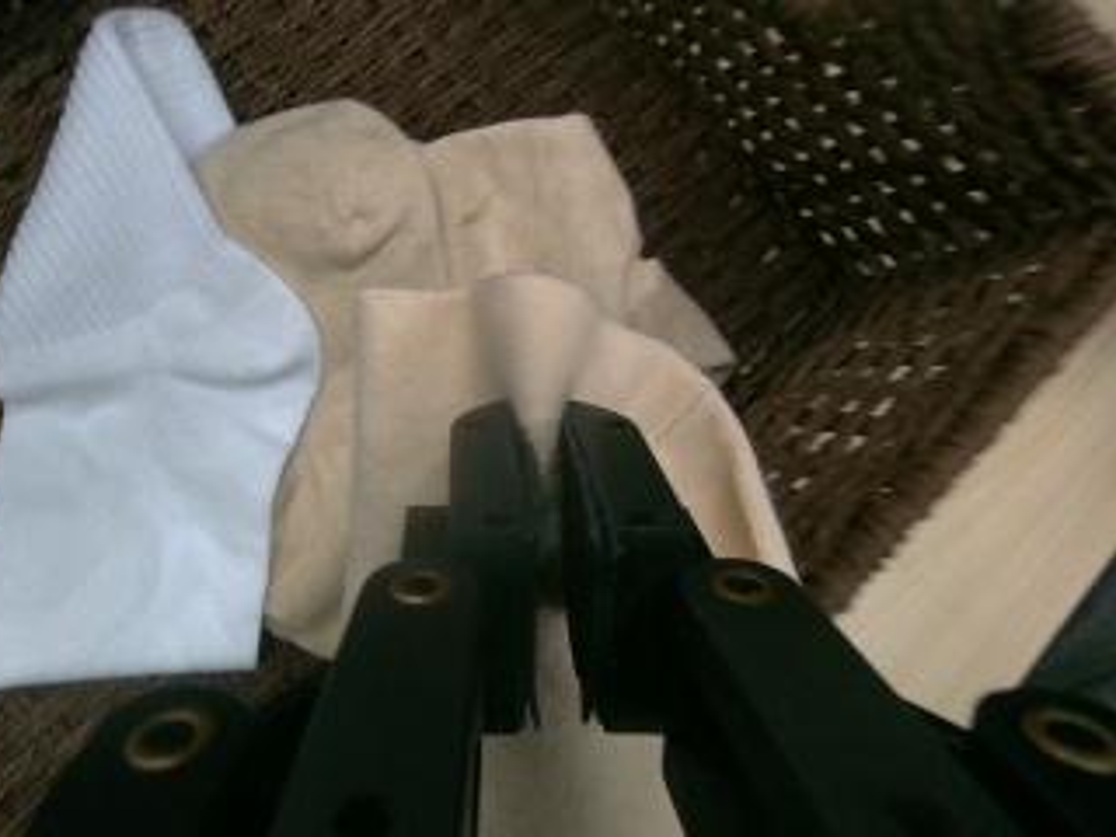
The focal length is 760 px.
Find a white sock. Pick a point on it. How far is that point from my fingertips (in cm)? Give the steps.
Where the fingertips would meet: at (528, 469), depth ≈ 11.4 cm
White sock: at (151, 340), depth ≈ 21.2 cm
Forward = object depth − fingertip depth = 21.2 − 11.4 = 9.8 cm
Right of the fingertips ≈ -9.7 cm
Down from the fingertips ≈ -3.0 cm
Distance = √(forward² + right² + down²) = √(9.8² + (-9.7)² + (-3.0)²) = 14.1 cm
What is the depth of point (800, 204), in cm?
26.6
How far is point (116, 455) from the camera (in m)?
0.213
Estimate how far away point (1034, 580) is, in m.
0.301
